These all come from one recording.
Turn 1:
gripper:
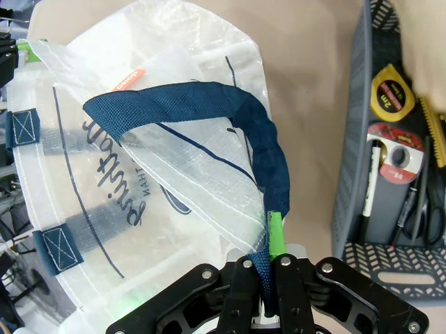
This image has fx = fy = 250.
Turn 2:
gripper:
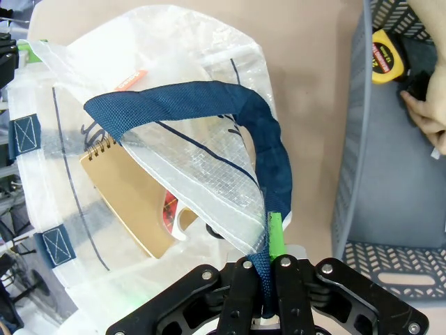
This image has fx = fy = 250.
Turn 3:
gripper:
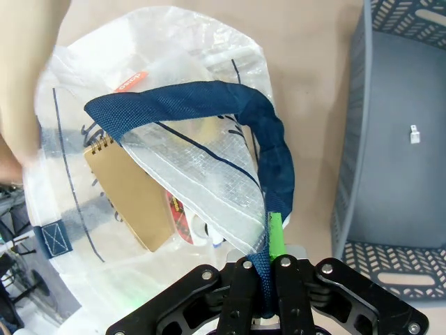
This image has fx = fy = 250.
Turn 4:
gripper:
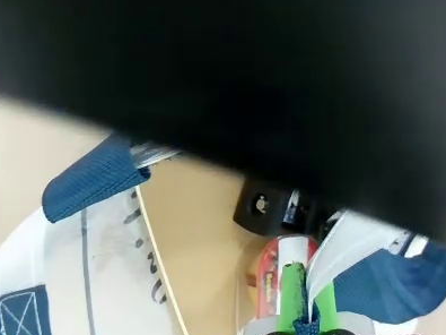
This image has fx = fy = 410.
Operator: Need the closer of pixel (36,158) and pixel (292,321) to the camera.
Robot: pixel (292,321)
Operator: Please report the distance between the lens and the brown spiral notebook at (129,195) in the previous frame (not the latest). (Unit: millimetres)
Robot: 267 mm
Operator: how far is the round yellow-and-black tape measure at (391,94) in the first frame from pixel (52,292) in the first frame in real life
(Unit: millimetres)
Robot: 2897 mm
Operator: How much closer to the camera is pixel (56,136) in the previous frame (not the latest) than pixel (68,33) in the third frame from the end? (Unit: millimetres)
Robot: 151 mm
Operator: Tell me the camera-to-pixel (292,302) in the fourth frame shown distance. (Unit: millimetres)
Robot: 119 mm
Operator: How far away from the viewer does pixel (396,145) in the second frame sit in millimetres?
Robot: 274 mm
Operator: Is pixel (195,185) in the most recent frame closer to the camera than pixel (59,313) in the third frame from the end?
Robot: yes
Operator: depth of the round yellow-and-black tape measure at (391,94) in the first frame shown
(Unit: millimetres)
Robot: 244 mm
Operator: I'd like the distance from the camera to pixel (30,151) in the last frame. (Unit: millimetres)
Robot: 319 mm
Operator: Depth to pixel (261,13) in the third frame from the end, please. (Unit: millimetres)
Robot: 282 mm
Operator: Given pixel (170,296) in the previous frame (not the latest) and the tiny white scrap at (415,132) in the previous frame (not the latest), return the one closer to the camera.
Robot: pixel (170,296) in the previous frame (not the latest)
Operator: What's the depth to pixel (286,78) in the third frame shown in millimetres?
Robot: 296 mm
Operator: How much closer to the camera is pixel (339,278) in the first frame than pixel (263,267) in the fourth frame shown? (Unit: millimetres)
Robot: 179 mm
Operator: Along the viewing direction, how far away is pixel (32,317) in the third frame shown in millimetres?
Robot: 1788 mm
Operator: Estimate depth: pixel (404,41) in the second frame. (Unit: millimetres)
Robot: 232 mm
